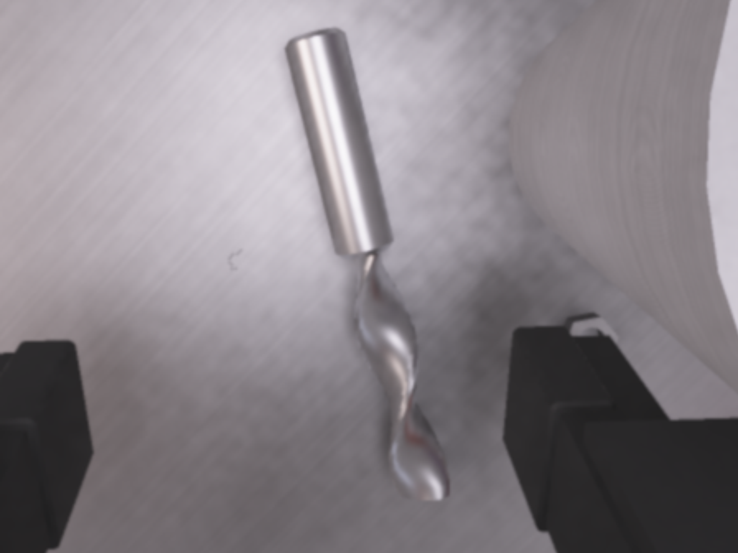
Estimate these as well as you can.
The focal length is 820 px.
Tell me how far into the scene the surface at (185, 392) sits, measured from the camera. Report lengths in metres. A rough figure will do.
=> 0.17 metres.
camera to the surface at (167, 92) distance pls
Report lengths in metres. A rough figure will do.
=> 0.16 metres.
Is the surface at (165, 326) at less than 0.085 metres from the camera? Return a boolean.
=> False
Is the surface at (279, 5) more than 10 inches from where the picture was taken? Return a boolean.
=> False
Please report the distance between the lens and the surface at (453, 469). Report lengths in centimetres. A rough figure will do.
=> 17 centimetres.
